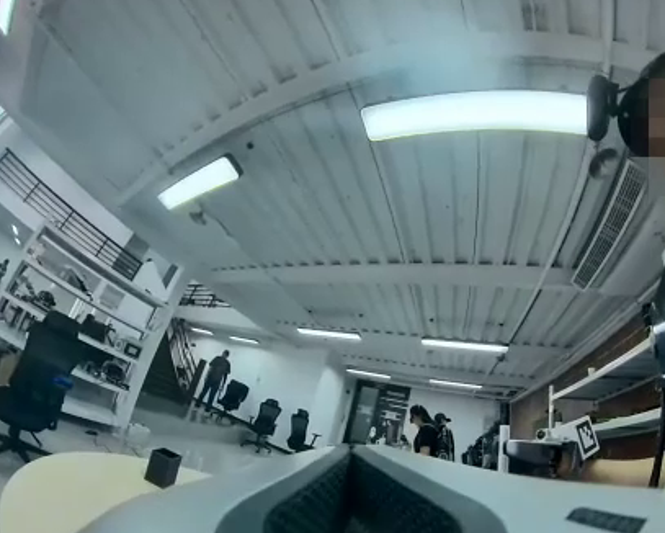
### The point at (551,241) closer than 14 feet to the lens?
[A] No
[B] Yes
B

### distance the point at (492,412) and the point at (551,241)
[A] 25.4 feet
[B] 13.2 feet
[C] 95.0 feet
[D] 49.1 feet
B

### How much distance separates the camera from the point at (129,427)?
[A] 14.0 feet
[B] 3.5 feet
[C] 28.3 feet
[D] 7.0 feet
D

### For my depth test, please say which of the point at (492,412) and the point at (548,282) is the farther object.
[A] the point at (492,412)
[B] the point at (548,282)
A

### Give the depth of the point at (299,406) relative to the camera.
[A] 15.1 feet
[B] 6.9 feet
A

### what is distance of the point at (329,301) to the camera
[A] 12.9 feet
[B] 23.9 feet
A

